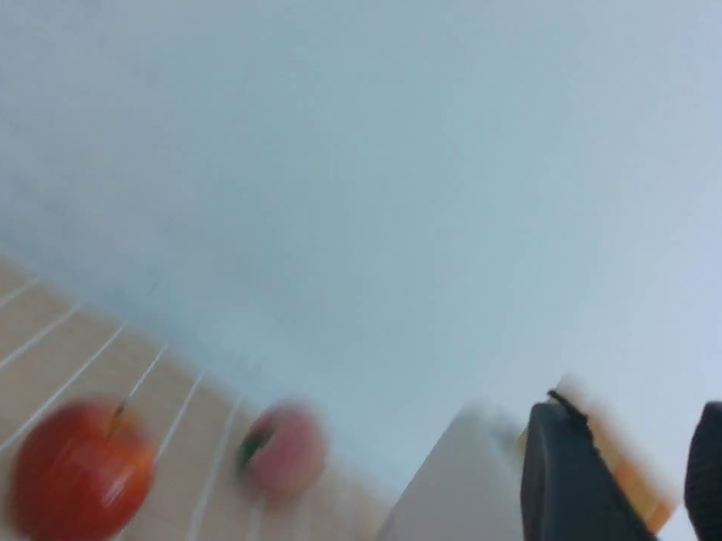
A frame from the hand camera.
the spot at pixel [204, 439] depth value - 57.4 cm.
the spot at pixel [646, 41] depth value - 57.3 cm.
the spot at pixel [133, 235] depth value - 62.7 cm.
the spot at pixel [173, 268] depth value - 63.5 cm.
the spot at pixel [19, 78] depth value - 59.5 cm.
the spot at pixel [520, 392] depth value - 66.2 cm.
